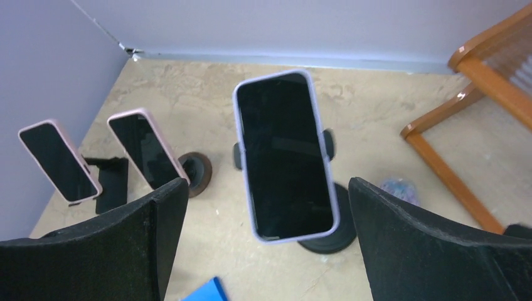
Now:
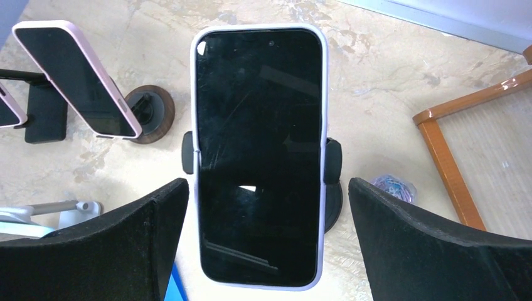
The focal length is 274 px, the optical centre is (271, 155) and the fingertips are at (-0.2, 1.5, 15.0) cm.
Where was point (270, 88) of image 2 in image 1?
[282, 105]
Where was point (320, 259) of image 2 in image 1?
[336, 216]
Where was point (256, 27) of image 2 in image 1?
[268, 77]
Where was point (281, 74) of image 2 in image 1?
[287, 98]
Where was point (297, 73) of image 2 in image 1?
[296, 94]
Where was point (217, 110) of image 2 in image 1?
[253, 125]
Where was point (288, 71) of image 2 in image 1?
[291, 95]
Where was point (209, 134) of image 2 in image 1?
[250, 143]
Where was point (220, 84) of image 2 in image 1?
[252, 110]
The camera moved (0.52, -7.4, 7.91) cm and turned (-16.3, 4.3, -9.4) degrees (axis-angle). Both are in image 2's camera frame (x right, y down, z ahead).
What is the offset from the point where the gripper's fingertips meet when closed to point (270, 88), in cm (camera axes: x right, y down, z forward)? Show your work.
Match in image 1: (282, 105)
Lens distortion: small
With the camera's turn undone = (282, 105) rotated by (16.3, -4.3, 9.4) degrees = (277, 19)
Parallax in y = 19 - 88 = -69 px
Pixels from centre = 19 - 155 = -136 px
Depth = (focal length · move down - pixels from centre · move ahead) / parallax = (274 · (-7.4) - (-136) · 7.91) / (-69) = (-2027.6 - (-1075.76)) / (-69) = -951.84 / (-69) = 13.8 cm
Right of the camera = (x - centre x) · depth / focal length = (270 - 271) · 13.8 / 274 = -0.1 cm
Down from the camera = (y - centre y) · depth / focal length = (88 - 155) · 13.8 / 274 = -3.4 cm
Offset = (right, down, depth) - fingertips = (-0.1, -3.4, 13.8) - (-0.2, 1.5, 15.0) = (0.1, -4.9, -1.2) cm
Between the fingers? no
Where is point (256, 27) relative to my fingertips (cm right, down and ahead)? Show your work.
Match in image 1: (268, 77)
Lens distortion: small
With the camera's turn undone = (268, 77) rotated by (16.3, -4.3, 9.4) degrees = (267, -19)
Parallax in y = -19 - 27 = -46 px
Pixels from centre = -19 - 155 = -174 px
Depth = (focal length · move down - pixels from centre · move ahead) / parallax = (274 · (-7.4) - (-174) · 7.91) / (-46) = (-2027.6 - (-1376.34)) / (-46) = -651.26 / (-46) = 14.2 cm
Right of the camera = (x - centre x) · depth / focal length = (256 - 271) · 14.2 / 274 = -0.8 cm
Down from the camera = (y - centre y) · depth / focal length = (27 - 155) · 14.2 / 274 = -6.6 cm
Offset = (right, down, depth) - fingertips = (-0.8, -6.6, 14.2) - (-0.2, 1.5, 15.0) = (-0.6, -8.1, -0.8) cm
Between the fingers? no
